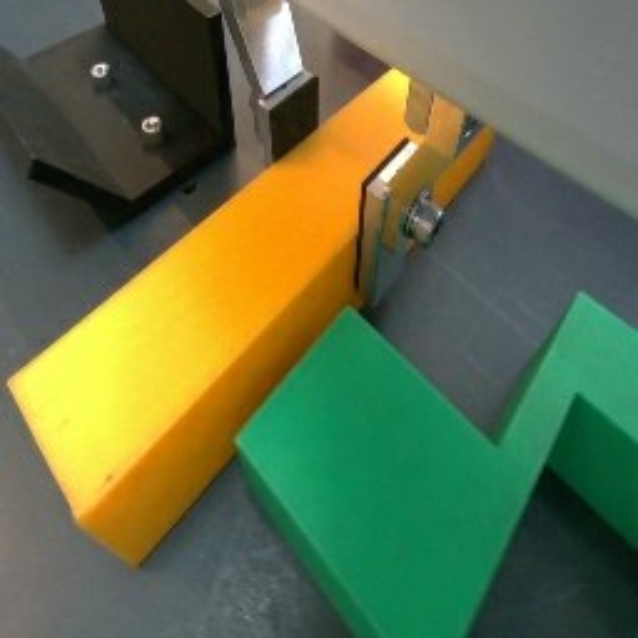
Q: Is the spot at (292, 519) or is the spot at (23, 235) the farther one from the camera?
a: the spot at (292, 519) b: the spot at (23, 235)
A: b
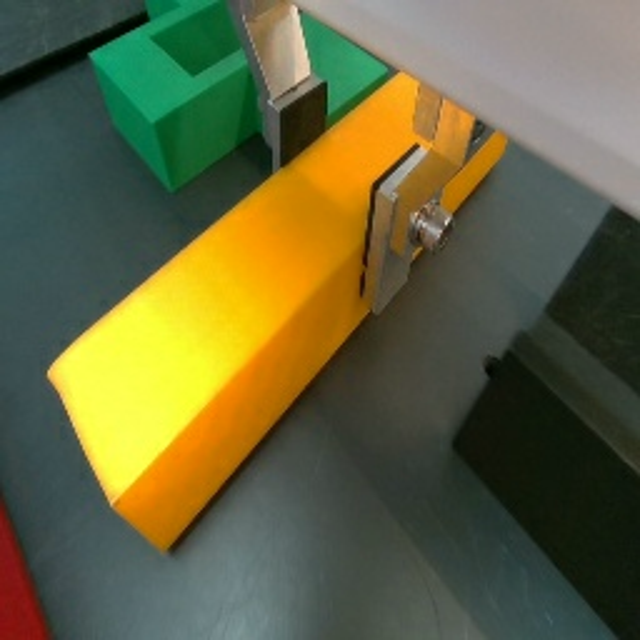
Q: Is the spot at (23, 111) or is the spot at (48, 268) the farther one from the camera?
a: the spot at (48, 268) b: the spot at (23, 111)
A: b
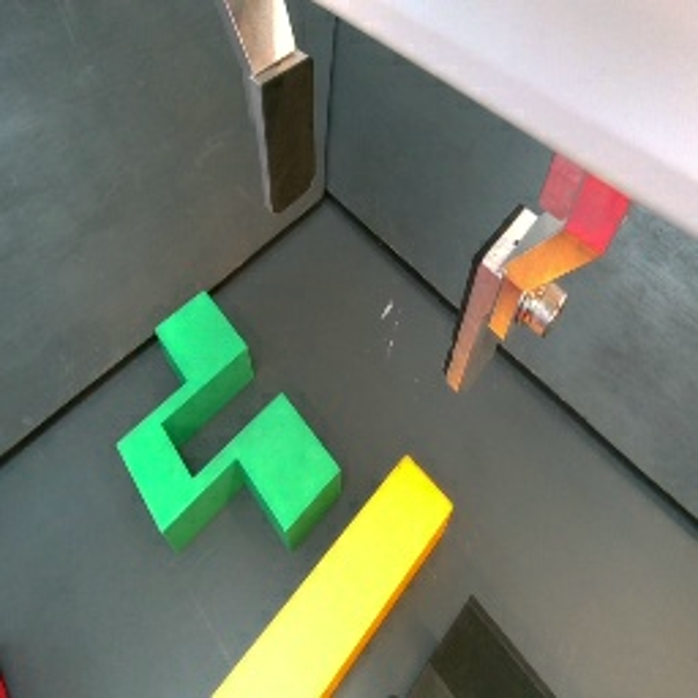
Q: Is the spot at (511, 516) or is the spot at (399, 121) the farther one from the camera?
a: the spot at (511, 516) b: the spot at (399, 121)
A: b
